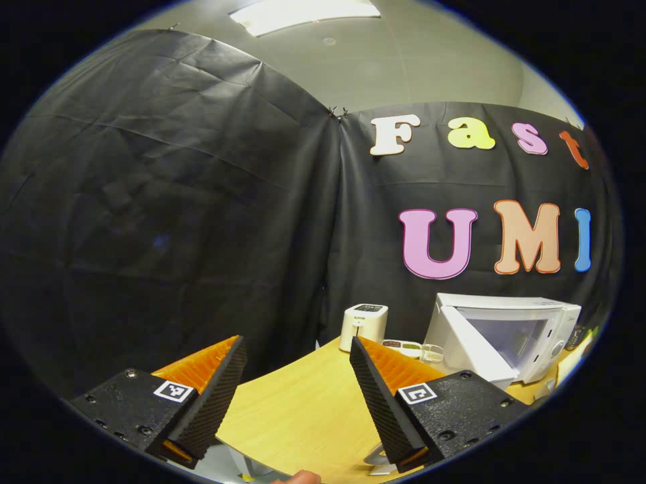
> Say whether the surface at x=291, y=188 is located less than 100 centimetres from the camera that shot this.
yes
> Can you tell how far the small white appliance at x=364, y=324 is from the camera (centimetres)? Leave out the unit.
61.0
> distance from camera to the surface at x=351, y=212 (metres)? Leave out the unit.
0.970
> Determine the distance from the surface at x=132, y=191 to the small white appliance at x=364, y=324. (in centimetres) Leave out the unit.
74.3
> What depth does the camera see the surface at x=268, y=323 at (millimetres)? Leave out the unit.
636
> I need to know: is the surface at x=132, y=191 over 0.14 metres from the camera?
yes
